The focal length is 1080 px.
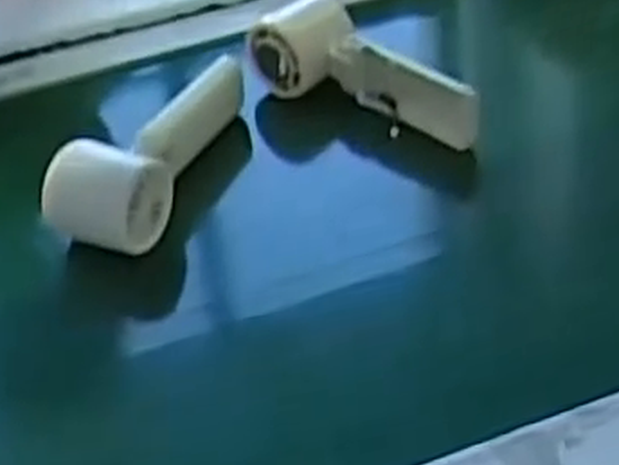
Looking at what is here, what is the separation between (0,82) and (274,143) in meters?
0.202

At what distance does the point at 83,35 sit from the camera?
800mm

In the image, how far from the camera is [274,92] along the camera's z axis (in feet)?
2.398

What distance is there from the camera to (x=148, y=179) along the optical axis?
1.992 feet

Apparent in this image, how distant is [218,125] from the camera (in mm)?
697

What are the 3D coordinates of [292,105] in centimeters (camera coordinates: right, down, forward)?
(-1.2, -8.7, 74.1)

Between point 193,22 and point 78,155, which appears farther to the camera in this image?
point 193,22

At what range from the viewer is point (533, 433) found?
494 mm

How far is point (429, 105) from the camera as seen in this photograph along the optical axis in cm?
66.7

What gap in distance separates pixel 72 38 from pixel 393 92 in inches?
10.35

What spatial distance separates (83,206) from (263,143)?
0.639 feet

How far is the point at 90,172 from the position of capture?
0.593m

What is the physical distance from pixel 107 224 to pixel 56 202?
0.105 feet

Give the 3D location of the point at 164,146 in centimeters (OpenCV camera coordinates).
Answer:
(-8.7, -5.1, 64.3)

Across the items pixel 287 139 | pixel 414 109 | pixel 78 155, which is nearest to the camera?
pixel 78 155

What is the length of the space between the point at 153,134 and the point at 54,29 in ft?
0.689

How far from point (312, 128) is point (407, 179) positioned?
75mm

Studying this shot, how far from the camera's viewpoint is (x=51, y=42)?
794mm

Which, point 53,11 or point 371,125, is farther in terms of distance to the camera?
point 53,11

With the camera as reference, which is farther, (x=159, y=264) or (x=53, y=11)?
(x=53, y=11)

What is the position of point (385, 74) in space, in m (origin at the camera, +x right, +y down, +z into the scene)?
(0.048, -0.100, 0.679)

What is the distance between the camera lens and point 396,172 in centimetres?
73.9

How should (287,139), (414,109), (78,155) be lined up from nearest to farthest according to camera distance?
(78,155) → (414,109) → (287,139)
